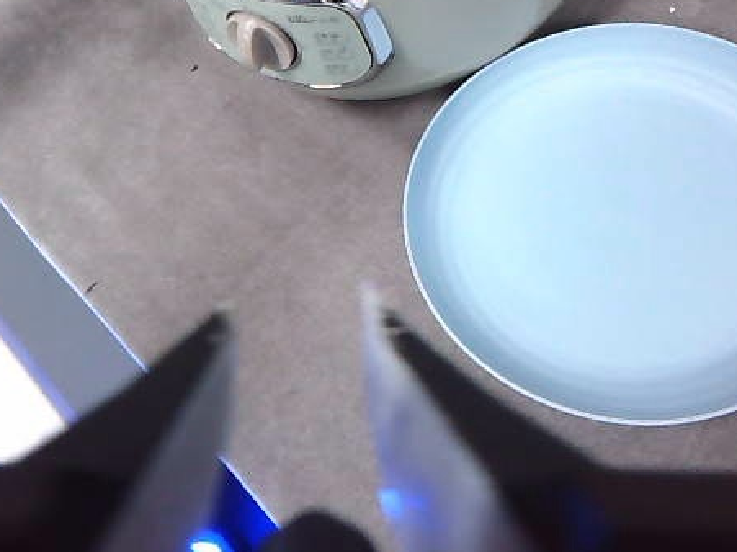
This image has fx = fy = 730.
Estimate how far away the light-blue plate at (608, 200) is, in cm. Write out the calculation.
Actual size ≈ 19.6 cm
Edge pixels: (608, 26), (608, 420)
Apparent size = 420 - 26 = 394 px
Distance = focal length · actual size / apparent size = 730 · 19.6 / 394 = 36.3 cm
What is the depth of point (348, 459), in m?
0.35
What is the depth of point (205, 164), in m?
0.45
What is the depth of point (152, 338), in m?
0.41
